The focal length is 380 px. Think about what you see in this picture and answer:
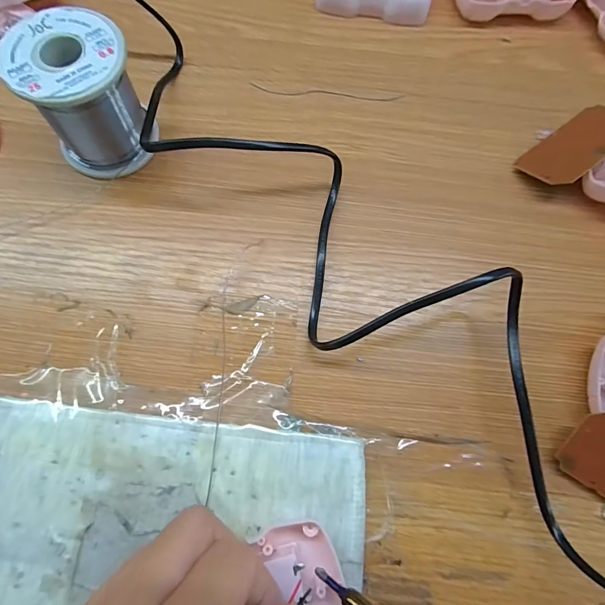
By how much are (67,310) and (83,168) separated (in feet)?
0.309

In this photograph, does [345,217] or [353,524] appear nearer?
[353,524]

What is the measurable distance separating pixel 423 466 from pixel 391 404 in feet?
0.114

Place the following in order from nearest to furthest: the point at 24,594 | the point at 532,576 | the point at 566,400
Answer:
the point at 24,594, the point at 532,576, the point at 566,400

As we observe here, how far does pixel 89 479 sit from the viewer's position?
183 mm

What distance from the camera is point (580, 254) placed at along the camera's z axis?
0.247 meters

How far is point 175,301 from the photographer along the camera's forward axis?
219 millimetres

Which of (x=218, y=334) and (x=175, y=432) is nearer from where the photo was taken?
(x=175, y=432)

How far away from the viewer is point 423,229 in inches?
9.72

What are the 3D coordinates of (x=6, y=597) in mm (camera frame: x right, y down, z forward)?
(-136, 135, 167)

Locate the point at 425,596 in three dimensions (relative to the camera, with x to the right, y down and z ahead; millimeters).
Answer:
(59, 143, 186)

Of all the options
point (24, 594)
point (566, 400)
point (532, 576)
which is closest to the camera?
point (24, 594)

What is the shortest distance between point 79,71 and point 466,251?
238mm

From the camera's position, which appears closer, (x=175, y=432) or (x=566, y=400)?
(x=175, y=432)

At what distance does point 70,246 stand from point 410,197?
0.217 m

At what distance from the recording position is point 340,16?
0.291 m

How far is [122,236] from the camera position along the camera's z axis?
8.99 inches

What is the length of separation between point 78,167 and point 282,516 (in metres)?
0.239

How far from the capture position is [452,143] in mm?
268

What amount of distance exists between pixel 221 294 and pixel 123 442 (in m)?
0.094

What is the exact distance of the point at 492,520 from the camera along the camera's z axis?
0.198 meters

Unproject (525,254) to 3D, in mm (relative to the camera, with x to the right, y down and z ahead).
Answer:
(141, -31, 244)

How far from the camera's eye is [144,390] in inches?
7.92
